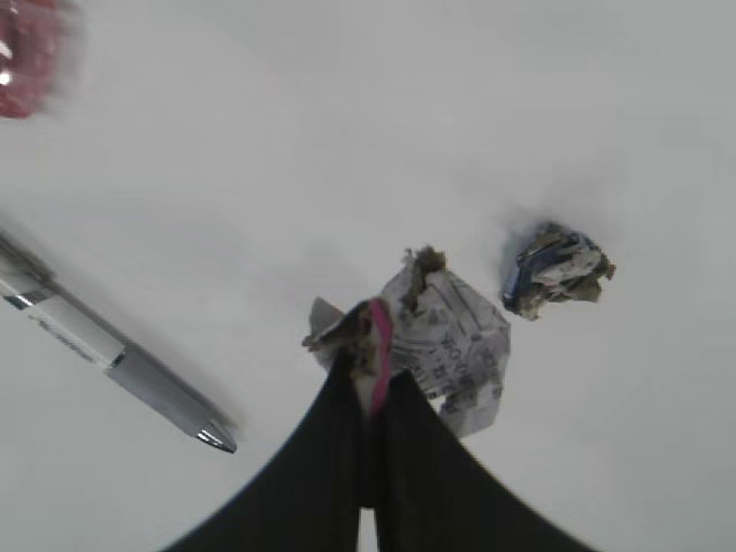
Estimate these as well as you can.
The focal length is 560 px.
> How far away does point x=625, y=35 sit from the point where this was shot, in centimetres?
18.3 centimetres.
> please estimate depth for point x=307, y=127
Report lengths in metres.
0.186 metres.
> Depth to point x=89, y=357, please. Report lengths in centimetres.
19.7 centimetres.
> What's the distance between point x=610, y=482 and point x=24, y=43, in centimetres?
26.4 centimetres.
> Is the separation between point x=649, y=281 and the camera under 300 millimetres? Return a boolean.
True
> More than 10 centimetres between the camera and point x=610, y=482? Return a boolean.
True
